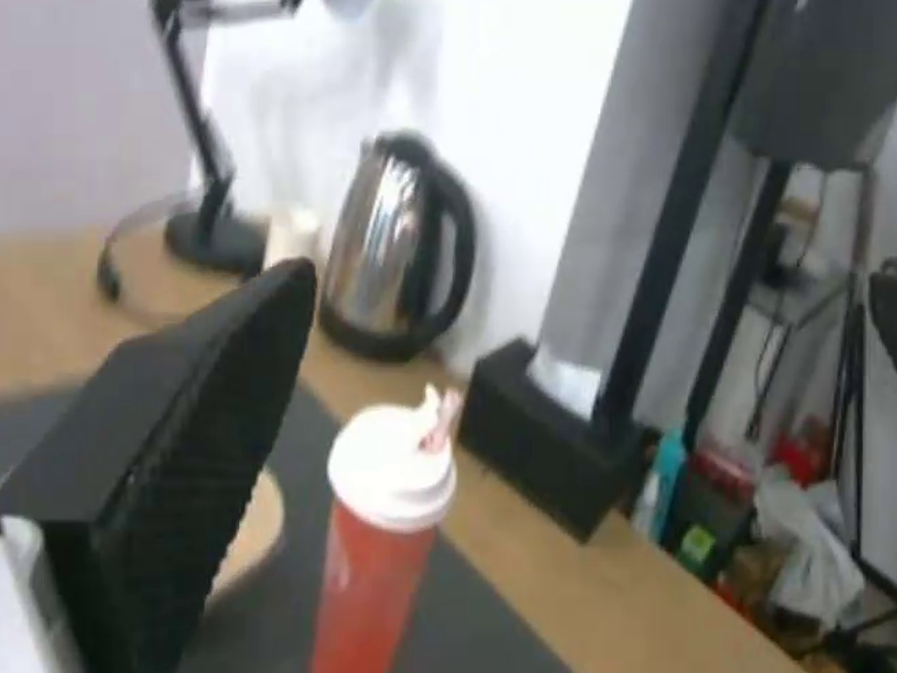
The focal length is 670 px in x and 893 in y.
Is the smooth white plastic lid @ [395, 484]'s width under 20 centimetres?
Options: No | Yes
Yes
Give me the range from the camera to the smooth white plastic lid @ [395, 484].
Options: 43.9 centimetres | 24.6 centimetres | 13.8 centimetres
43.9 centimetres
